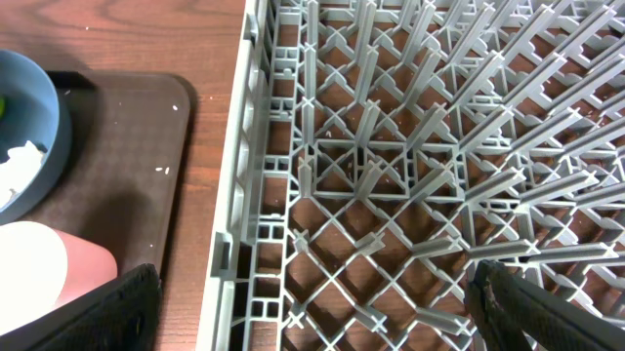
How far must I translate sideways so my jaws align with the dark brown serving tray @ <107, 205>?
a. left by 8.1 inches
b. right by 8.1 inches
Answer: a
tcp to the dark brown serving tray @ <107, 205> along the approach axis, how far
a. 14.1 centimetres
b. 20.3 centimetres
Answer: b
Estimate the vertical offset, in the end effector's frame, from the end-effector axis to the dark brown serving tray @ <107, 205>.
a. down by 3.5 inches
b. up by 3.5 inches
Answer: a
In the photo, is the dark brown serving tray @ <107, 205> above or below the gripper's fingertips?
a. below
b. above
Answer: b
